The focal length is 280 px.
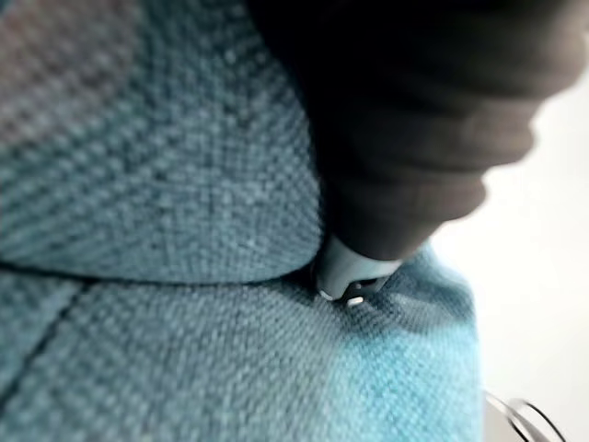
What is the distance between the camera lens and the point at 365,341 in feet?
0.280

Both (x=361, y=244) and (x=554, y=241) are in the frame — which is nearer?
(x=361, y=244)

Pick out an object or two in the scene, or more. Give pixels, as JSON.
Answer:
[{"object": "blue weave", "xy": [166, 238]}]

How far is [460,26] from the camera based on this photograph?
41 mm

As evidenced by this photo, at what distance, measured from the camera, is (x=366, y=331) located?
8.7 centimetres

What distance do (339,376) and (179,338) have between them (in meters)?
0.043

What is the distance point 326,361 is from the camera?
76mm

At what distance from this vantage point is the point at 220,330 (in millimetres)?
67

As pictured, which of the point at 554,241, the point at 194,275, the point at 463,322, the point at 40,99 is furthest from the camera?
the point at 554,241

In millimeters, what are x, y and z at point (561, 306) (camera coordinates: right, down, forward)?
(502, 150, 541)

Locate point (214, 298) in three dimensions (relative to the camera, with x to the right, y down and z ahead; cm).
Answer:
(-2.2, 1.8, 7.1)

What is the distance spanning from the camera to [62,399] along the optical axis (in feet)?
0.147

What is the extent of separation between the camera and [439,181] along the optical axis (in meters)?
0.061

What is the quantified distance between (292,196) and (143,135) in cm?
3.2

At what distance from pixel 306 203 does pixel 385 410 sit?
0.062m

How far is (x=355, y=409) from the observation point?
74 millimetres

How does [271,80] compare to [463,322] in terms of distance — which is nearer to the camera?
[271,80]
